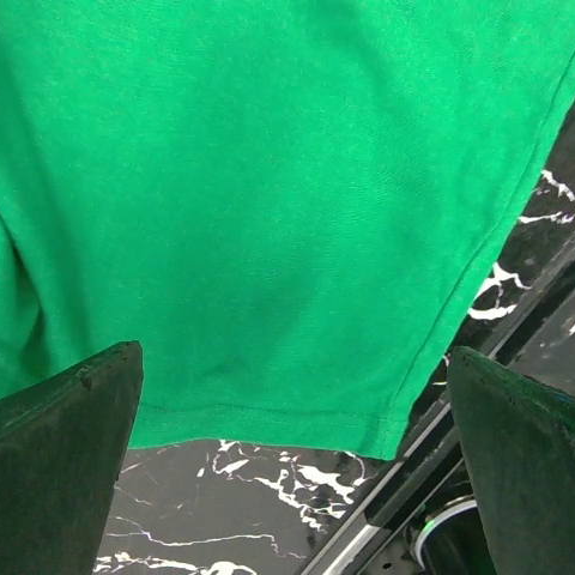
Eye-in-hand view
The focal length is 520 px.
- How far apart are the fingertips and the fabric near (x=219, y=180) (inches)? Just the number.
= 2.7
